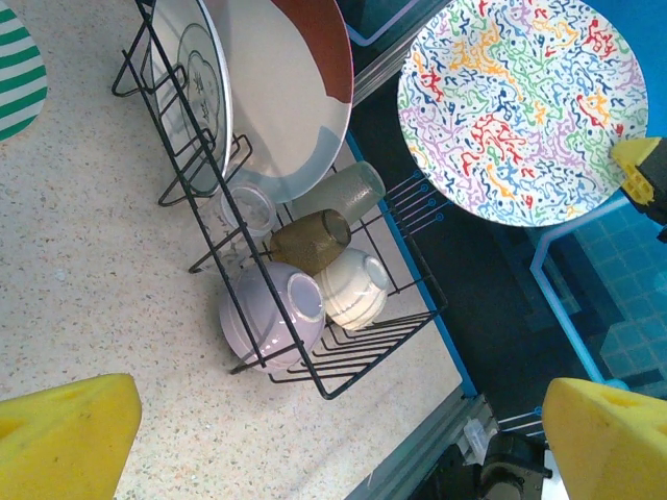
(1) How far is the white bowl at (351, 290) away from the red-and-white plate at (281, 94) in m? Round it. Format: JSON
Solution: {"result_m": 0.24}
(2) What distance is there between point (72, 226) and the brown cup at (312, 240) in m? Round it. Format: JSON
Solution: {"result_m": 0.23}
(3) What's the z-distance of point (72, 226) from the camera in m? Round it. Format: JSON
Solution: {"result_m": 0.35}
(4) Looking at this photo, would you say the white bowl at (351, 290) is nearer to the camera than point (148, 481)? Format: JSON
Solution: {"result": false}
